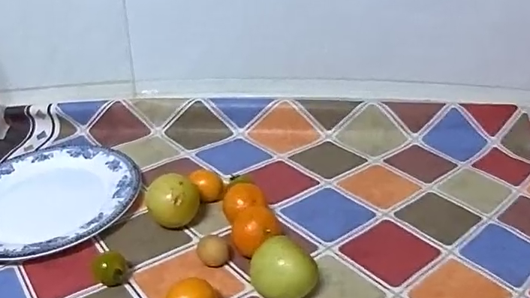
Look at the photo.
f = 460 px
(1) How wide is the big yellow-green fruit at (173, 200) where the fingers would close on it? Measure in inches.
Solution: approx. 1.8 inches
(2) Please tell me the depth of the blue-and-white plate as seen from the camera. Measure in inches.
Solution: approx. 18.7 inches
(3) Range to the big yellow-green fruit at (173, 200)? Measure in inches.
Solution: approx. 15.9 inches
